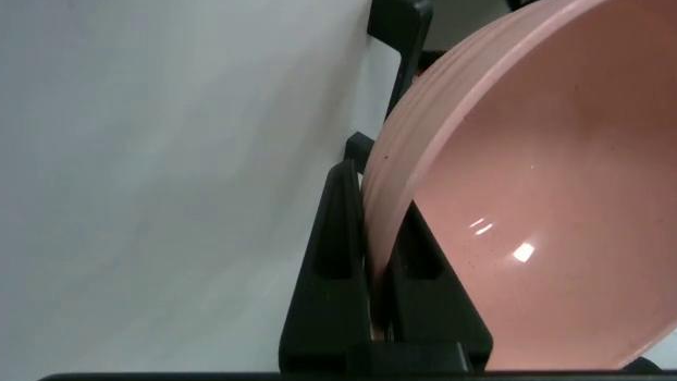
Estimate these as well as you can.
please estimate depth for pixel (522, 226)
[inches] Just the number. 6.5
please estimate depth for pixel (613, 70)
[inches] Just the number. 4.8
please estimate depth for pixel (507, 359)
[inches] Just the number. 6.0
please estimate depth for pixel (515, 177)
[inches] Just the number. 6.2
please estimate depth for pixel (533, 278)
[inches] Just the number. 6.5
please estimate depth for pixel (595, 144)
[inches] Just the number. 5.8
